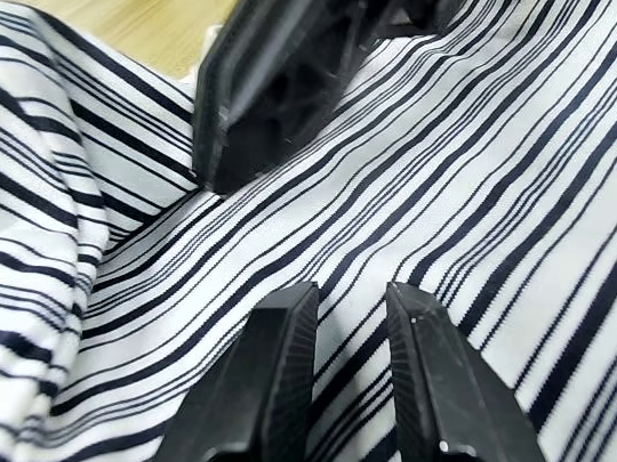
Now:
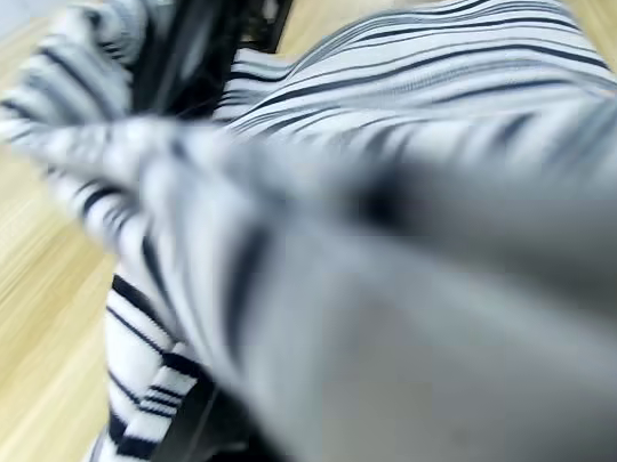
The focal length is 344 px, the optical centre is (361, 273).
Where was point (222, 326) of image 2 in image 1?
out of view
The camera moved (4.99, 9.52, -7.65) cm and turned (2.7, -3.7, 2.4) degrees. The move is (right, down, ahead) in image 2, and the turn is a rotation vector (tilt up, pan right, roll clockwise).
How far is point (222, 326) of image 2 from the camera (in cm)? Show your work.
Same point in image 1: out of view, so can't triangulate
Depth by eye ≈ 7.4 cm
